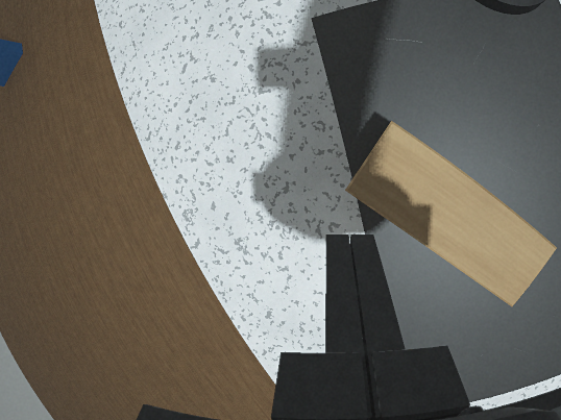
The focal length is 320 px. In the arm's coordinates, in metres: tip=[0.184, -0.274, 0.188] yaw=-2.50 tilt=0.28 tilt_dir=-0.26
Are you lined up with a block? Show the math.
Block: at (450, 214)
Spot straight below the gripper: (362, 214)
Offset right in the picture ≈ 0.055 m
Offset up in the picture ≈ 0.012 m
Picture right, in the arm's axes = (cos(yaw), sin(yaw)) = (cos(-2.50), sin(-2.50)) = (-0.801, -0.598)
Picture up, in the arm's axes = (-sin(yaw), cos(yaw)) = (0.598, -0.801)
Move = offset right × picture right + offset up × picture up = 0.055 × (-0.801, -0.598) + 0.012 × (0.598, -0.801) = (-0.037, -0.043) m
New position = tip + move = (0.184, -0.274) + (-0.037, -0.043) = (0.147, -0.317) m
Length of the move = √((-0.037)² + (-0.043)²) = 0.057 m
Lined up (within 0.02 m)? 0.057 ≥ 0.02, so no
